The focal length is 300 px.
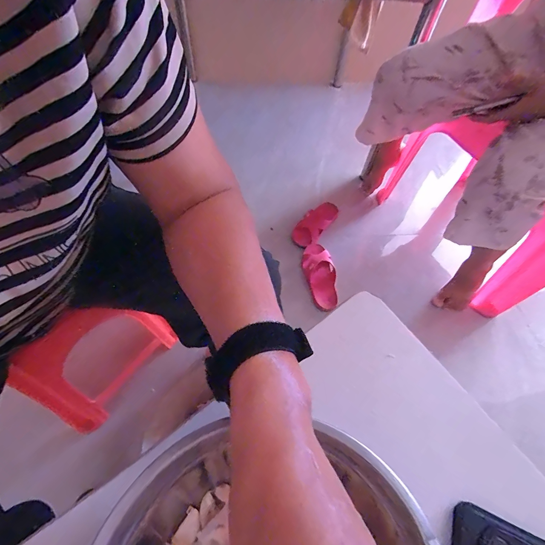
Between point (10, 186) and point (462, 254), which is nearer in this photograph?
point (10, 186)

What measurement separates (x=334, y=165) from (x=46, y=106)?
1.197 m

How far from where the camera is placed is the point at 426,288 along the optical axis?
3.526 feet

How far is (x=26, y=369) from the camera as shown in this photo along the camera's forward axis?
476 millimetres

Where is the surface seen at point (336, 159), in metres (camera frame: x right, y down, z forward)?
(0.262, -0.462, 1.227)

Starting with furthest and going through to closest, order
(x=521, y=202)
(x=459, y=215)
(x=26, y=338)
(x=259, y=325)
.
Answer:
(x=459, y=215) > (x=521, y=202) > (x=26, y=338) > (x=259, y=325)

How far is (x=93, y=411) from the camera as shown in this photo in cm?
60.8

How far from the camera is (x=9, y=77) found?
0.148 metres

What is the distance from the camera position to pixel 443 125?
0.742 m

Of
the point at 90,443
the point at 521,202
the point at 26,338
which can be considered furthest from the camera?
the point at 90,443

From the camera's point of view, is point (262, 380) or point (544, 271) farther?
point (544, 271)

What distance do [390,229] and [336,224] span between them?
0.846 feet

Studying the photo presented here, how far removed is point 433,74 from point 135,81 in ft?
2.260

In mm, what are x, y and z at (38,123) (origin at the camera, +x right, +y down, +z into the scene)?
(-129, -82, 165)

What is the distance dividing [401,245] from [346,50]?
0.832 meters

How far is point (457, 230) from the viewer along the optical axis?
0.597m

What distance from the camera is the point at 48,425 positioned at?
0.702 metres

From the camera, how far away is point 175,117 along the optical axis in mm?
219

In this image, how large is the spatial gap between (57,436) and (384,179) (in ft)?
3.954

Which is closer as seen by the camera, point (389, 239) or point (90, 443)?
point (90, 443)

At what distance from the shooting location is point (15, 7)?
135 millimetres

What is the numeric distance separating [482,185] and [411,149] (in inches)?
18.00

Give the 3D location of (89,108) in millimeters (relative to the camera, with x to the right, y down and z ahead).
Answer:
(-104, -93, 171)
